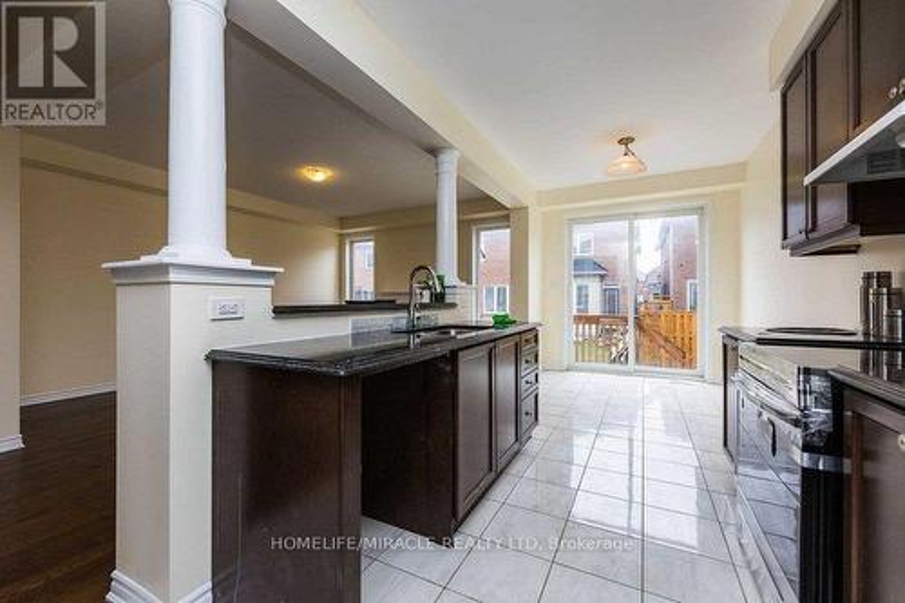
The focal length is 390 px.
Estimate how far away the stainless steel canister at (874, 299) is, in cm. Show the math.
Edge pixels: (877, 270), (875, 336)
True size ≈ 32.3 cm
Apparent size = sqrt((877 - 875)^2 + (336 - 270)^2) = 66 px
Depth = focal length * true size / apparent size = 390 * 32.3 / 66 = 190.9 cm
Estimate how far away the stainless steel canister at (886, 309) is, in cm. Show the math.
Edge pixels: (886, 287), (886, 338)
True size ≈ 23.3 cm
Apparent size = 338 - 287 = 51 px
Depth = focal length * true size / apparent size = 390 * 23.3 / 51 = 178.2 cm
